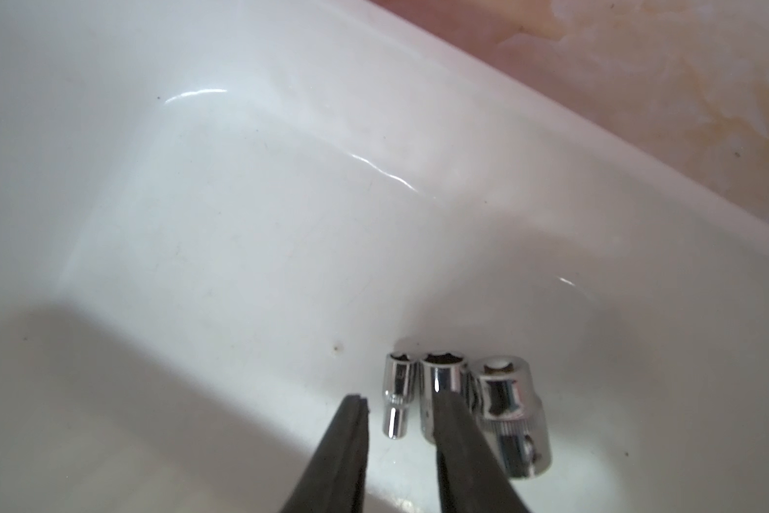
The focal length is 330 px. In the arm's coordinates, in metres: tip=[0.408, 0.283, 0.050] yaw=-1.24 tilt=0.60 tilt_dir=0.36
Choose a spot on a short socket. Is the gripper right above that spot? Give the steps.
Short socket: at (507, 407)
Spot straight below the gripper: (398, 392)
Offset right in the image ≈ 0.035 m
Offset up in the image ≈ 0.001 m
Image right, in the arm's axes = (cos(yaw), sin(yaw)) = (cos(-1.24), sin(-1.24)) = (0.325, -0.946)
Image up, in the arm's axes = (-sin(yaw), cos(yaw)) = (0.946, 0.325)
Move = offset right * image right + offset up * image up = 0.035 * (0.325, -0.946) + 0.001 * (0.946, 0.325) = (0.012, -0.033) m
Target = tip + move = (0.408, 0.283) + (0.012, -0.033) = (0.420, 0.250) m
Length of the move = sqrt(0.012^2 + (-0.033)^2) = 0.035 m
Lined up (within 0.02 m)? 0.035 >= 0.02, so no
